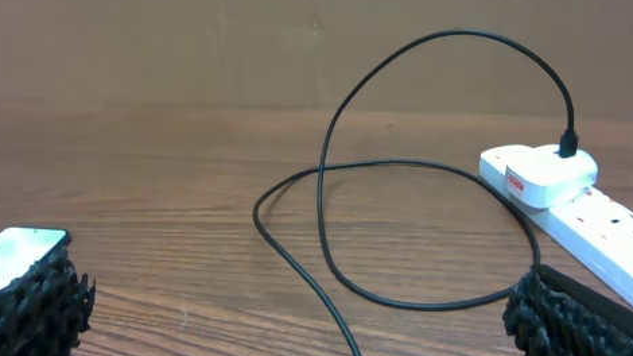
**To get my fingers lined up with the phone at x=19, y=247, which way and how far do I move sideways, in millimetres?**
Measured sideways from the fingers, the position of the phone at x=19, y=247 is 268 millimetres left.

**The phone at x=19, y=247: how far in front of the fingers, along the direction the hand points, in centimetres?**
Looking down the gripper's axis, the fingertips are behind the phone at x=19, y=247 by 24.2 centimetres.

